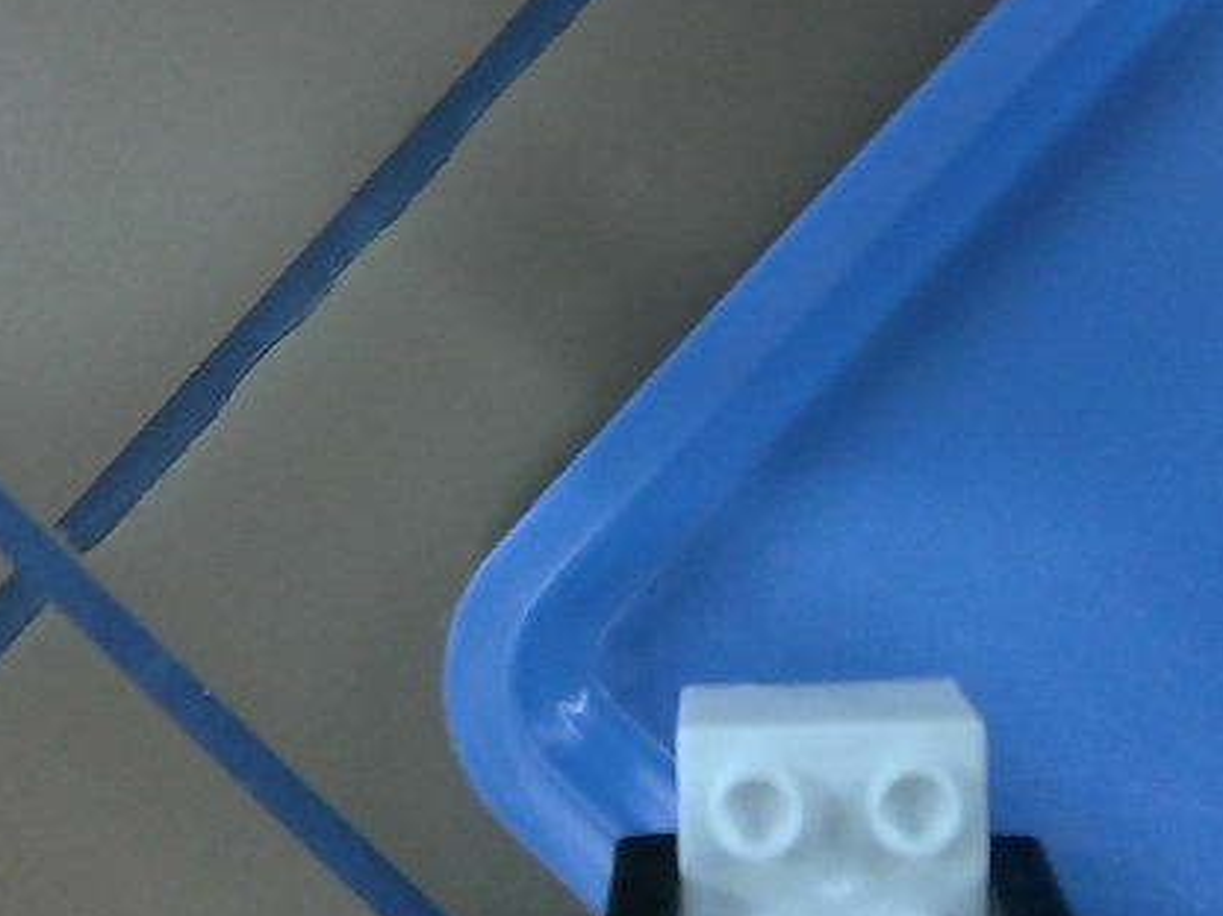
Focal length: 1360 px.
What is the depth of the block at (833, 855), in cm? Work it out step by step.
Actual size ≈ 3.2 cm
Edges: (682, 859), (985, 851)
Apparent size = √((985 − 682)² + (859 − 851)²) = 303 px
Distance from the camera = focal length × actual size / apparent size = 1360 × 3.2 / 303 = 14.4 cm
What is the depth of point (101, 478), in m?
0.279
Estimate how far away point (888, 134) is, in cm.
23.5
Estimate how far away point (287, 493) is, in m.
0.279
